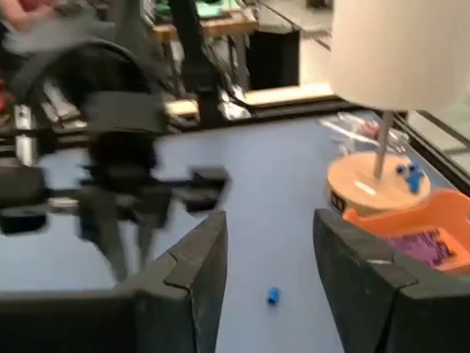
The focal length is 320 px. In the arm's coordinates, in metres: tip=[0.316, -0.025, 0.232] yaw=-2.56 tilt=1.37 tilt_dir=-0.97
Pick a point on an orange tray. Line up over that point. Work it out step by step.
Orange tray: at (432, 230)
Spot straight below the gripper: below the image
Offset right in the image ≈ 0.217 m
Offset up in the image ≈ 0.217 m
Image right, in the arm's axes = (cos(yaw), sin(yaw)) = (cos(-2.56), sin(-2.56)) = (-0.836, -0.549)
Image up, in the arm's axes = (-sin(yaw), cos(yaw)) = (0.549, -0.836)
Move = offset right * image right + offset up * image up = 0.217 * (-0.836, -0.549) + 0.217 * (0.549, -0.836) = (-0.062, -0.301) m
Target = tip + move = (0.316, -0.025) + (-0.062, -0.301) = (0.254, -0.326) m
Length of the move = sqrt((-0.062)^2 + (-0.301)^2) = 0.307 m
Lined up already (within 0.02 m)? 0.307 >= 0.02, so no
